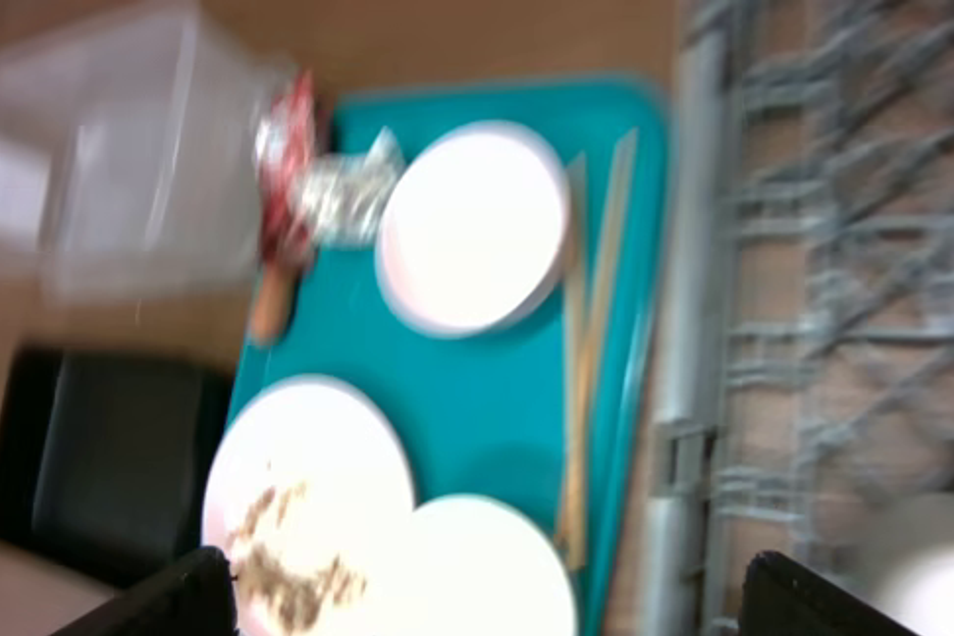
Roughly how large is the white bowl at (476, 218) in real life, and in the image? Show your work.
Physical size ≈ 12.5 cm
Edge pixels: (473, 124), (473, 332)
Apparent size = 332 − 124 = 208 px
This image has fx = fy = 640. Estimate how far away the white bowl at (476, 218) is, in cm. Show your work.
Distance = focal length × physical size ÷ apparent size = 640 × 12.5 ÷ 208 = 38.5 cm
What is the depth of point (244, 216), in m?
0.495
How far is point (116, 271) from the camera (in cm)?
59.4
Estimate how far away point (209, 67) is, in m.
0.453
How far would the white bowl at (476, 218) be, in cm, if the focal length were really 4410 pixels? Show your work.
Distance = focal length × physical size ÷ apparent size = 4410 × 12.5 ÷ 208 = 265.0 cm
